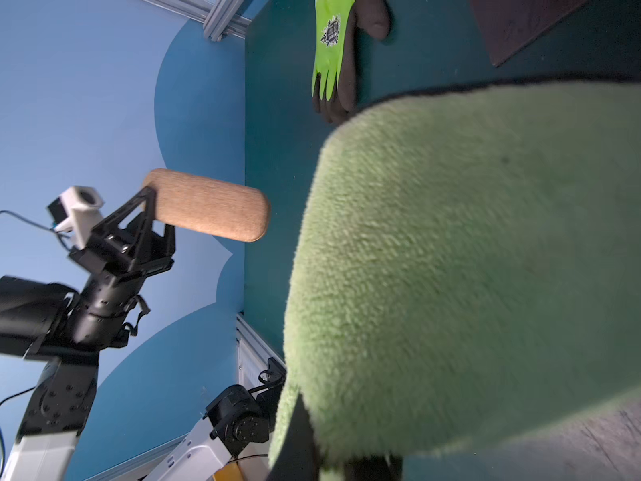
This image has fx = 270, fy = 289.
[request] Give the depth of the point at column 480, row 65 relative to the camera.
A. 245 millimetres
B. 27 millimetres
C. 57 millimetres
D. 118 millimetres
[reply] A
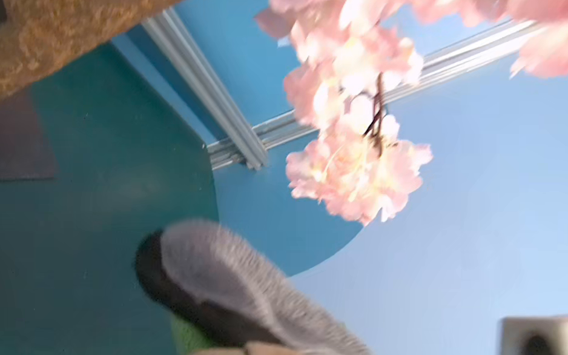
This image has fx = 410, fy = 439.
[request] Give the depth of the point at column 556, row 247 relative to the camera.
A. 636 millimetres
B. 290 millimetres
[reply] A
